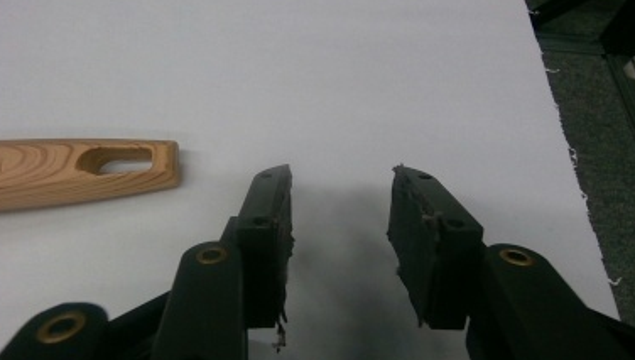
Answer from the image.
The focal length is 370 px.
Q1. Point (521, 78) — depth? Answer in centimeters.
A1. Roughly 16.7 cm

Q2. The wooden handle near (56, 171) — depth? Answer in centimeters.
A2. Roughly 11.7 cm

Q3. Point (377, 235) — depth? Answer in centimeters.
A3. Roughly 12.7 cm

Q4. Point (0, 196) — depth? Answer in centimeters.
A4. Roughly 11.4 cm

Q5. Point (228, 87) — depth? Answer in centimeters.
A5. Roughly 16.3 cm

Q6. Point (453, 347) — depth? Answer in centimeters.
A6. Roughly 10.9 cm

